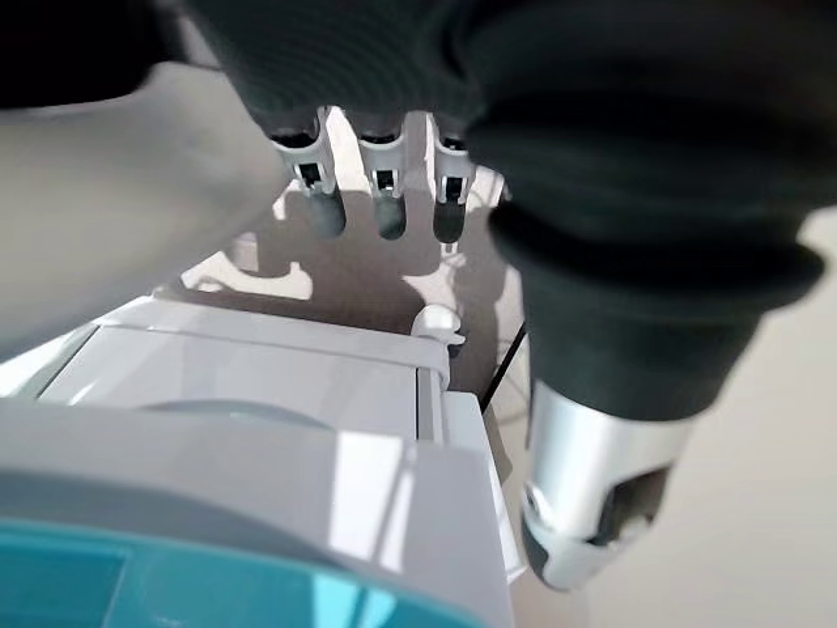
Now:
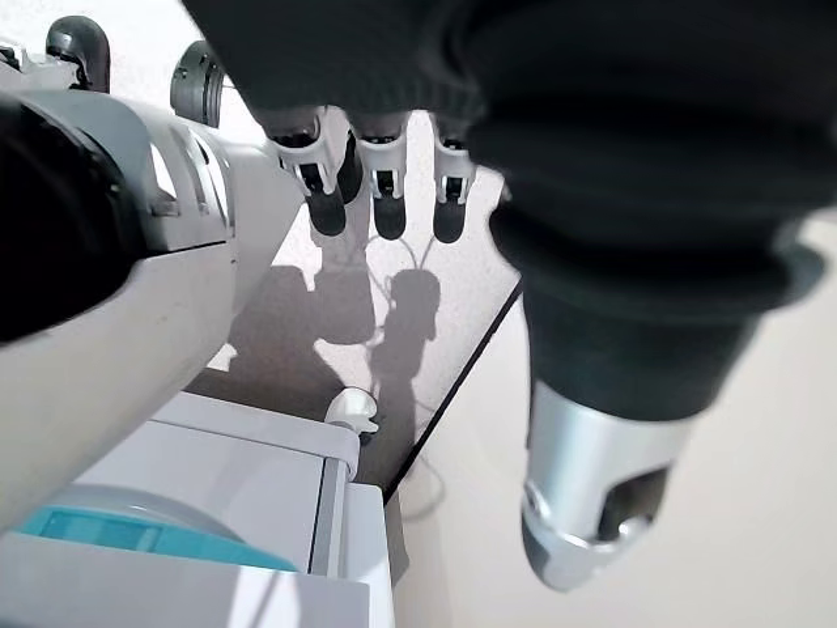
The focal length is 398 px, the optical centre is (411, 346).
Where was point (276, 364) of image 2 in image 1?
[356, 287]
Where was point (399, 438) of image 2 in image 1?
[487, 354]
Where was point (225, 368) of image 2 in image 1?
[310, 297]
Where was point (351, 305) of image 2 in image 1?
[423, 212]
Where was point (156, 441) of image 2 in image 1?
[261, 360]
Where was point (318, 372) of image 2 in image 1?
[399, 291]
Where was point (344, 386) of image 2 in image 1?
[427, 303]
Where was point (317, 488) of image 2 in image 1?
[413, 396]
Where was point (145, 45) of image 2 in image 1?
out of view
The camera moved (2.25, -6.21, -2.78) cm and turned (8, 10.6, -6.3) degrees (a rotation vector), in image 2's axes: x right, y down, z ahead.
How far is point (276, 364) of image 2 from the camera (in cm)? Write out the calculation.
Match in image 1: (356, 287)
Lens distortion: small
Without the rotation = (356, 287) rotated by (-8, -10.6, 6.3) degrees = (283, 332)
Shift in y = 332 − 364 = -32 px
Pixels from centre = 332 − 346 = -14 px
Depth = (focal length × move down − pixels from centre × move ahead) ÷ shift = (398 × (-6.21) − (-14) × (-2.78)) ÷ (-32) = (-2471.58 − 38.92) ÷ (-32) = -2510.5 ÷ (-32) = 78.5 cm
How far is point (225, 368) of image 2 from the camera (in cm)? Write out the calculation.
Match in image 1: (310, 297)
Lens distortion: small
Without the rotation = (310, 297) rotated by (-8, -10.6, 6.3) degrees = (232, 336)
Shift in y = 336 − 368 = -32 px
Pixels from centre = 336 − 346 = -10 px
Depth = (focal length × move down − pixels from centre × move ahead) ÷ shift = (398 × (-6.21) − (-10) × (-2.78)) ÷ (-32) = (-2471.58 − 27.8) ÷ (-32) = -2499.38 ÷ (-32) = 78.1 cm
